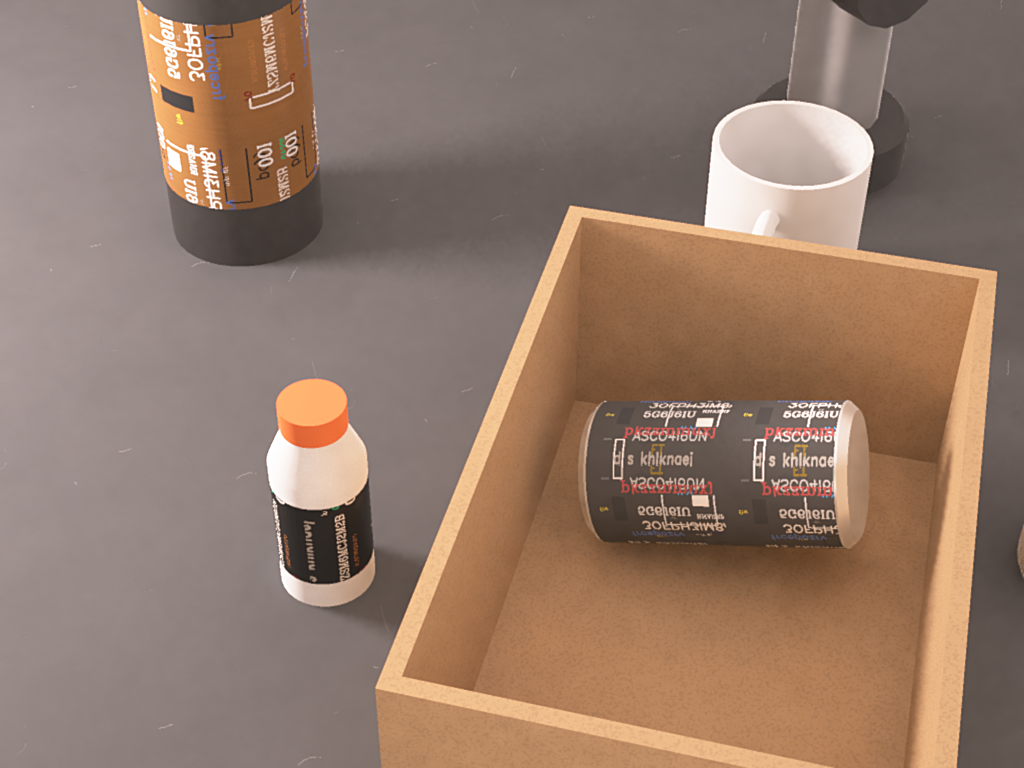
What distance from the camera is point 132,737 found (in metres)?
0.737

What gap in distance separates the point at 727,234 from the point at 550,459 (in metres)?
0.142

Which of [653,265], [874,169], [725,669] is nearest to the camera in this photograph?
[725,669]

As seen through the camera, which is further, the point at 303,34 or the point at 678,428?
the point at 303,34

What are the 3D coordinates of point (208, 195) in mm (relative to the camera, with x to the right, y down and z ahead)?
(-168, -104, 952)

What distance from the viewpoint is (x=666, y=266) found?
0.823m

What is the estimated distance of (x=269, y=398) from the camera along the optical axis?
899 millimetres

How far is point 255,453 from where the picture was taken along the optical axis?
868mm

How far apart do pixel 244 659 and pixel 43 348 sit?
9.92 inches

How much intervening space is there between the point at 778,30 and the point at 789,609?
1.733 ft

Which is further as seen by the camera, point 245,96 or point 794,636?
point 245,96

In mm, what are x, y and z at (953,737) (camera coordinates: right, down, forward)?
(151, 121, 591)

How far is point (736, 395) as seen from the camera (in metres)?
0.864

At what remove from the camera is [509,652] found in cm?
76.8

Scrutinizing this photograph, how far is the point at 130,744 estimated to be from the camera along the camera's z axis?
0.734 meters

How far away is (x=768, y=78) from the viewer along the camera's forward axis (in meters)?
1.136

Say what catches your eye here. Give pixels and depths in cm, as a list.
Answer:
- bottle (320,496): 74.5 cm

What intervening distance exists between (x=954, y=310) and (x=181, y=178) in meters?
0.426
